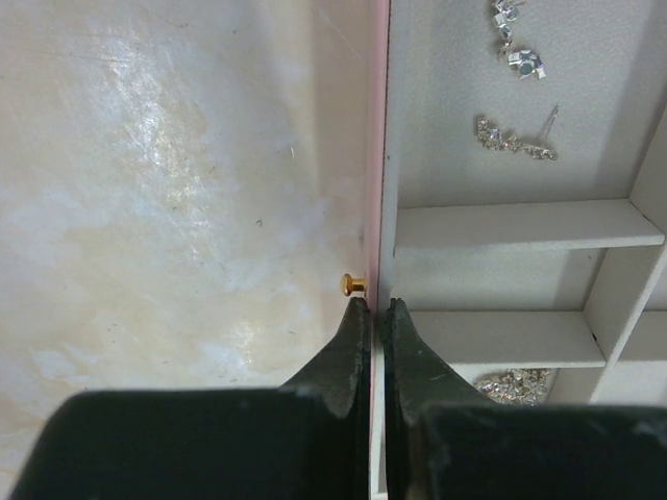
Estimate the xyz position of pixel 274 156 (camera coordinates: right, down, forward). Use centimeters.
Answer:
(-1.7, -2.8, 13.9)

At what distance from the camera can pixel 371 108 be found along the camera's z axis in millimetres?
121

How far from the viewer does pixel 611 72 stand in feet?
0.375

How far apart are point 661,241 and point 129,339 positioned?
189 mm

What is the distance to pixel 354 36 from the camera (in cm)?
11.9

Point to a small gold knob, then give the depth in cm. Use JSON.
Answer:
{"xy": [351, 281], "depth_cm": 15.8}

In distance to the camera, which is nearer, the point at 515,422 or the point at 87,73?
the point at 515,422

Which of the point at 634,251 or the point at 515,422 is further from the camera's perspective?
the point at 634,251

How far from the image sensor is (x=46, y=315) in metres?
0.175

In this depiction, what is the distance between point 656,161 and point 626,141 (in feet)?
0.035

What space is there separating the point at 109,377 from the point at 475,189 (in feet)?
0.539

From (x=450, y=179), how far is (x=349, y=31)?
5.0cm

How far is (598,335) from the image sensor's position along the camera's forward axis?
0.153 m

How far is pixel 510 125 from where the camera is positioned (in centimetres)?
12.3

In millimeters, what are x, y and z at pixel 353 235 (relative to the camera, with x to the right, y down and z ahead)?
(7, -5, 155)

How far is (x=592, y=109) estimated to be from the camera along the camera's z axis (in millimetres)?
120

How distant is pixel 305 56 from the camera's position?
0.122 meters

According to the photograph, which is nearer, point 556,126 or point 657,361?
point 556,126
